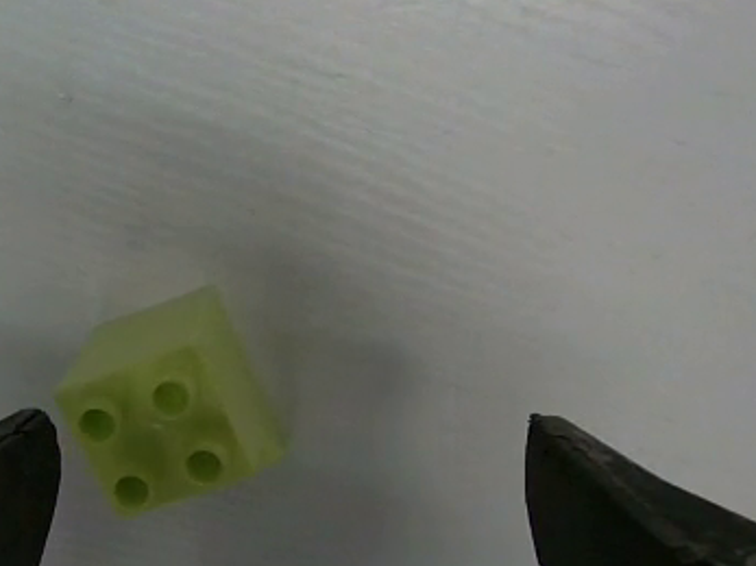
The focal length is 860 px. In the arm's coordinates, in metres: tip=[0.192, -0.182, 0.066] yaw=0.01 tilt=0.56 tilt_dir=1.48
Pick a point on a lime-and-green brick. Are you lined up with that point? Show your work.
Lime-and-green brick: at (162, 399)
Where the gripper would land: (281, 326)
Gap right in the picture ≈ -0.024 m
Gap up in the picture ≈ -0.002 m
Picture right, in the arm's axes = (cos(yaw), sin(yaw)) = (cos(0.01), sin(0.01)) = (1.000, 0.010)
Picture up, in the arm's axes = (-sin(yaw), cos(yaw)) = (-0.010, 1.000)
Move = gap right × picture right + gap up × picture up = -0.024 × (1.000, 0.010) + (-0.002) × (-0.010, 1.000) = (-0.024, -0.002) m
Target = tip + move = (0.192, -0.182) + (-0.024, -0.002) = (0.168, -0.184) m
Distance to move = √((-0.024)² + (-0.002)²) = 0.024 m
Lined up (within 0.02 m)? 0.024 ≥ 0.02, so no
